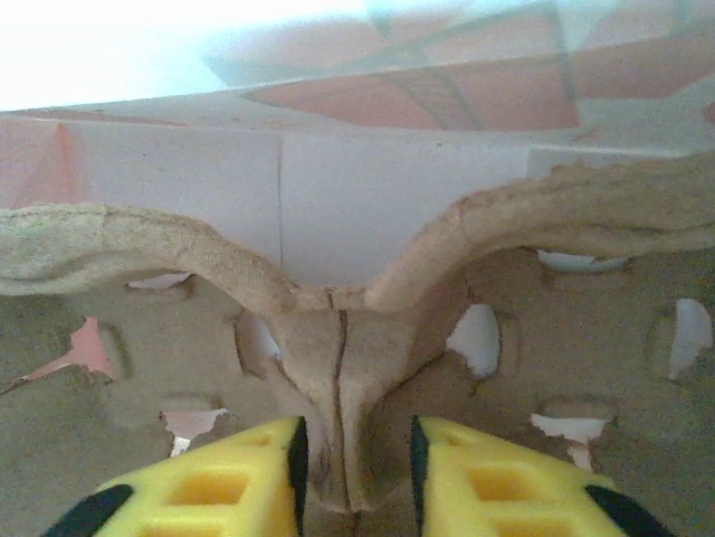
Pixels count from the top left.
camera depth of the spot at <174, 490> (inches):
2.5
more remote of the spot at <276, 430> and the spot at <192, 124>:
spot at <192, 124>
nearer the camera, the spot at <187, 59> or the spot at <568, 295>:
spot at <568, 295>
the spot at <230, 205> camera distance (inches):
5.3
the spot at <569, 102> observed depth (inches):
4.3
Euclidean the spot at <230, 205>–the spot at <187, 59> (inches):
1.7
the spot at <276, 430>–the spot at <192, 124> distance (inches):
3.7
